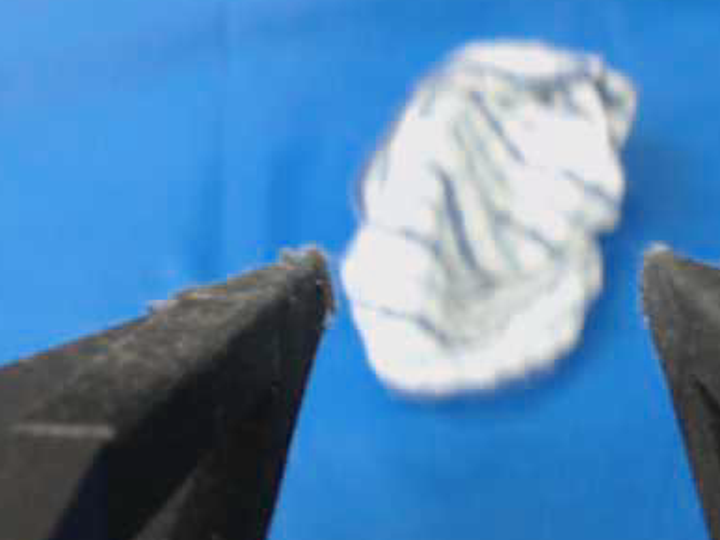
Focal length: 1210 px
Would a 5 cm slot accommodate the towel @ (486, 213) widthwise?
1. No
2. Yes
1
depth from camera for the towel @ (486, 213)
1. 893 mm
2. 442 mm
2
